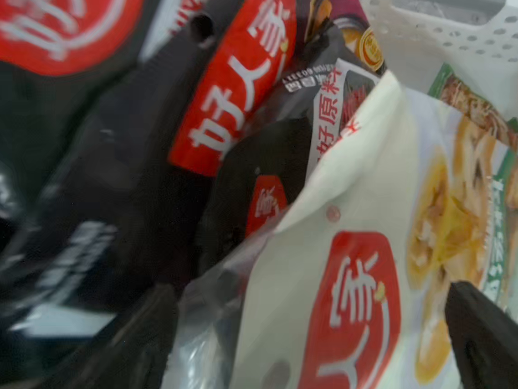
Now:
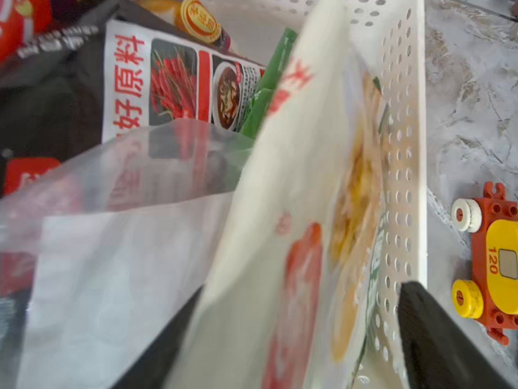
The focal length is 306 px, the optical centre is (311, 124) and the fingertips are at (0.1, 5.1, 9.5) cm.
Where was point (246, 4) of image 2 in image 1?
[386, 30]
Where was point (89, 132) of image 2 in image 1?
[303, 155]
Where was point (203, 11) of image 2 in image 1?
[375, 42]
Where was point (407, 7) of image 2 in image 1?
out of view
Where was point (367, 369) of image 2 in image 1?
out of view
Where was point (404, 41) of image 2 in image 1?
out of view
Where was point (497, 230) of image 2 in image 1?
out of view
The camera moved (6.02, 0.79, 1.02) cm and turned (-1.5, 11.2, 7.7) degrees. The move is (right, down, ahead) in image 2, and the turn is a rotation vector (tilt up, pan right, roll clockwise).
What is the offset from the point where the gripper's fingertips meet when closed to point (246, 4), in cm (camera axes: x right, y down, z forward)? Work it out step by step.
In image 1: (386, 30)
Lens distortion: small
Corrected for the turn = (386, 30) rotated by (1.5, -11.2, -7.7) degrees = (312, 18)
Shift in x = 312 − 246 = 66 px
Pixels from centre = 312 − 311 = 1 px
Depth = (focal length × move right − pixels from centre × move ahead) ÷ shift = (306 × 6.02 − 1 × 1.02) ÷ 66 = (1842.12 − 1.02) ÷ 66 = 1841.1 ÷ 66 = 27.9 cm
Right of the camera ≈ -6.0 cm
Down from the camera ≈ -10.1 cm
Offset = (right, down, depth) − fingertips = (-6.0, -10.1, 27.9) − (0.1, 5.1, 9.5) = (-6.1, -15.2, 18.4) cm
Between the fingers? no
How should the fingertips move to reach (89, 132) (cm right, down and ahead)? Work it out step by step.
In image 1: (303, 155)
Lens distortion: small
Corrected for the turn = (303, 155) rotated by (1.5, -11.2, -7.7) degrees = (246, 152)
Shift in x = 246 − 89 = 157 px
Pixels from centre = 246 − 311 = -65 px
Depth = (focal length × move right − pixels from centre × move ahead) ÷ shift = (306 × 6.02 − (-65) × 1.02) ÷ 157 = (1842.12 − (-66.3)) ÷ 157 = 1908.42 ÷ 157 = 12.2 cm
Right of the camera = (x − centre x) × depth ÷ focal length = (89 − 311) × 12.2 ÷ 306 = -8.9 cm
Down from the camera = (y − centre y) × depth ÷ focal length = (132 − 124) × 12.2 ÷ 306 = 0.3 cm
Offset = (right, down, depth) − fingertips = (-8.9, 0.3, 12.2) − (0.1, 5.1, 9.5) = (-9.0, -4.8, 2.7) cm
Between the fingers? no
